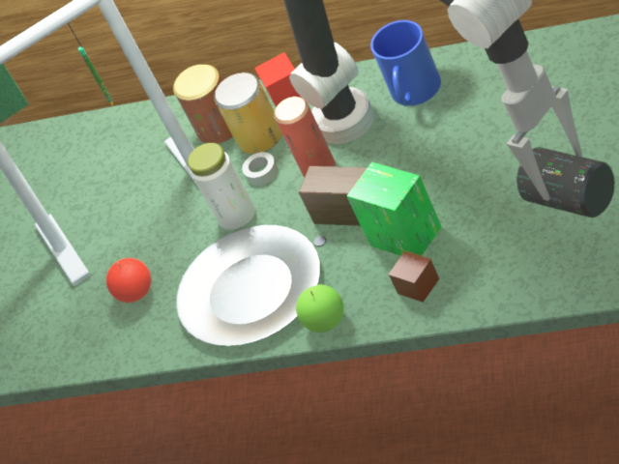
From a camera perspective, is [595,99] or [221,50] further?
[221,50]

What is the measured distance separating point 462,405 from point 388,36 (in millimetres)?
911

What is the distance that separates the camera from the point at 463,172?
2.863 metres

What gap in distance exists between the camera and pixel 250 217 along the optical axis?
2.932 meters

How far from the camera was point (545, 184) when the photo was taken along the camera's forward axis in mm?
2567

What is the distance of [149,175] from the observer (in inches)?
121.21

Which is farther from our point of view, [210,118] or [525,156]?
[210,118]

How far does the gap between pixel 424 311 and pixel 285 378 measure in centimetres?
112.9

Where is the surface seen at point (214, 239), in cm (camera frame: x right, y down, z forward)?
(-14.1, 1.1, 294.1)

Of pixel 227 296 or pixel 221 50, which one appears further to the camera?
pixel 221 50

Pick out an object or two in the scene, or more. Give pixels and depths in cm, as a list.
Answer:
- plate (247,284): 285.4 cm

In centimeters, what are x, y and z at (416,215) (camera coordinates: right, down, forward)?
(14.8, -2.3, 274.7)

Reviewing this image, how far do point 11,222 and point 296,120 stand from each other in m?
0.539

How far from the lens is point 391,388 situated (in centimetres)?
371.4

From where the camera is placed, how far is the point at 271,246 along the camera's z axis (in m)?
2.881

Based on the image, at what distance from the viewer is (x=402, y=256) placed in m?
2.735

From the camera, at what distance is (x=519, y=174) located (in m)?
2.594

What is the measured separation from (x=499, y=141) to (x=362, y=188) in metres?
0.252
